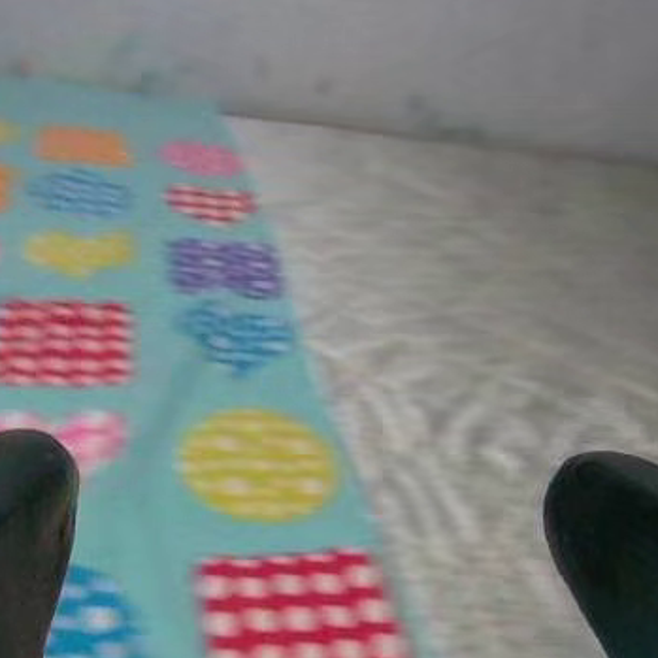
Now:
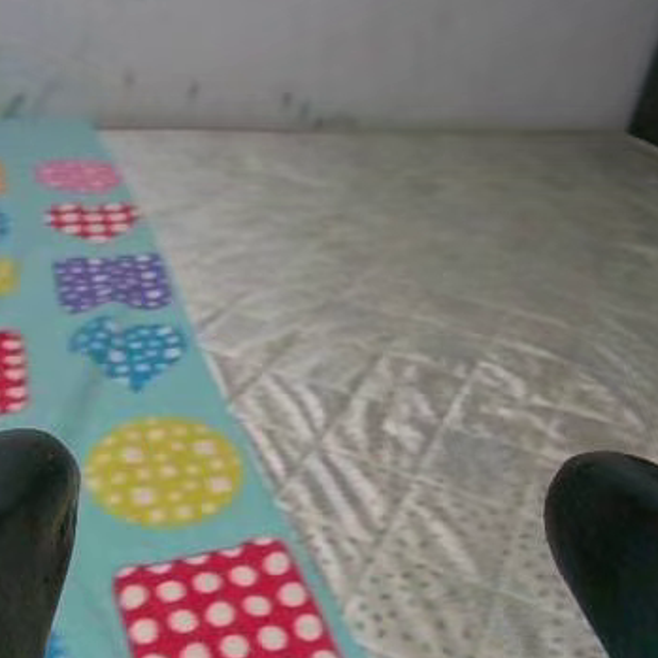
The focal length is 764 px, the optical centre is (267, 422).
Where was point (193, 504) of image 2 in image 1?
[283, 502]
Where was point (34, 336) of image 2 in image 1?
[143, 311]
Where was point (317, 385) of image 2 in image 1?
[419, 399]
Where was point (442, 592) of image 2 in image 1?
[529, 633]
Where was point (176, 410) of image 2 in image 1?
[275, 404]
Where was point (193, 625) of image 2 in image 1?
[271, 625]
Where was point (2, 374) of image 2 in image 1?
[109, 344]
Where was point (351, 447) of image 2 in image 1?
[449, 468]
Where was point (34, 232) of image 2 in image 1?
[153, 209]
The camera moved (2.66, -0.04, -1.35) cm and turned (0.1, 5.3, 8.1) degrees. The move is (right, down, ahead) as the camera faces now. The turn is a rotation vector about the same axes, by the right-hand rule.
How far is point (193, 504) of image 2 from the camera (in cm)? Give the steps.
In image 1: (283, 502)
Lens distortion: small
With the camera's turn undone = (283, 502) rotated by (-0.1, -5.3, -8.1) degrees = (224, 505)
Disparity in x = 224 - 193 = 31 px
Pixels from centre = 224 - 267 = -43 px
Depth = (focal length × move right - pixels from centre × move ahead) / disparity = (764 × 2.66 - (-43) × (-1.35)) / 31 = (2032.24 - 58.05) / 31 = 1974.19 / 31 = 63.7 cm
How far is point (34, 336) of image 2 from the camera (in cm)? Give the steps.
In image 1: (143, 311)
Lens distortion: small
With the camera's turn undone = (143, 311) rotated by (-0.1, -5.3, -8.1) degrees = (55, 334)
Disparity in x = 55 - 34 = 21 px
Pixels from centre = 55 - 267 = -212 px
Depth = (focal length × move right - pixels from centre × move ahead) / disparity = (764 × 2.66 - (-212) × (-1.35)) / 21 = (2032.24 - 286.2) / 21 = 1746.04 / 21 = 83.1 cm
